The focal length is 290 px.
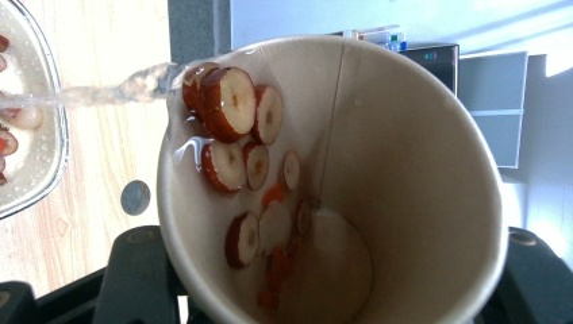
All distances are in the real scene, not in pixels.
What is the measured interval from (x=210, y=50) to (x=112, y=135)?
1265 mm

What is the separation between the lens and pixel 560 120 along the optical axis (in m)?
1.58

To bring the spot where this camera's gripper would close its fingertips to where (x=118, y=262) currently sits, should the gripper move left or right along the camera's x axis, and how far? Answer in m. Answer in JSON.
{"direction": "left", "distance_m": 0.044}

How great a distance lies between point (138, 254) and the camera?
6.5 cm

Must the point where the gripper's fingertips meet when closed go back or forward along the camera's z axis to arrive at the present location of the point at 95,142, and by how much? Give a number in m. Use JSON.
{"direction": "forward", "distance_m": 0.243}

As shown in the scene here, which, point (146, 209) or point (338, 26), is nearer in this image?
point (146, 209)

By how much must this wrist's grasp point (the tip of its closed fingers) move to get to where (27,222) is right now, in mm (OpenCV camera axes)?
(-267, 54, 179)

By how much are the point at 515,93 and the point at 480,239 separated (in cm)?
193.3

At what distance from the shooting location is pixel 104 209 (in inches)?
14.46

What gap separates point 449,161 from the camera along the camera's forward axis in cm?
7.8

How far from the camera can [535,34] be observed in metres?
1.43

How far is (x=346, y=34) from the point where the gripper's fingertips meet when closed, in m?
1.40

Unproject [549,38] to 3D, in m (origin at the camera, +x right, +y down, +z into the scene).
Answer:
(1.306, -0.612, 1.449)

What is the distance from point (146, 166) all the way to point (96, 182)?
78 mm

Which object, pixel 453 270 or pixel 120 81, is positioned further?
pixel 120 81

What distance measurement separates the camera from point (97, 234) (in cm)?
35.9

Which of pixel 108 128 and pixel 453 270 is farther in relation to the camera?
pixel 108 128

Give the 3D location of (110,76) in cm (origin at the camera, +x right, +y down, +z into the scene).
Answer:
(-22.4, -10.9, 37.2)

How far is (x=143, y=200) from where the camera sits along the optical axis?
0.42 metres

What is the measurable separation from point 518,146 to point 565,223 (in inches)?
21.78

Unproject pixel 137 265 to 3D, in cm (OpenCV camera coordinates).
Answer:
(-3.1, 2.2, 6.1)

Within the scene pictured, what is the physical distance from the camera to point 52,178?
197 millimetres

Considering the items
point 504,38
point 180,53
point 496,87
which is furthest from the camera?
point 496,87

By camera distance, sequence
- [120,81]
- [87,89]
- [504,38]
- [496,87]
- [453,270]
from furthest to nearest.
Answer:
1. [496,87]
2. [504,38]
3. [120,81]
4. [87,89]
5. [453,270]

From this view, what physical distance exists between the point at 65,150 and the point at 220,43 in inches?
59.97

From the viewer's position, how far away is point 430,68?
1488mm

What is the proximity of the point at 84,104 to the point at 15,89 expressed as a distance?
0.521 ft
